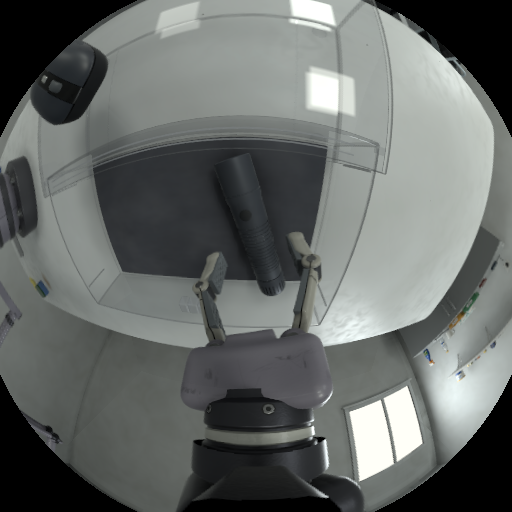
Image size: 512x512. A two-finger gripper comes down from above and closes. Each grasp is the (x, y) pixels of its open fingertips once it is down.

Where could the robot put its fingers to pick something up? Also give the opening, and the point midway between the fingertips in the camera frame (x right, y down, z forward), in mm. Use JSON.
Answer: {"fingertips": [[232, 236], [280, 223]], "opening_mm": 51, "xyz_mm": [0, -27, 171]}

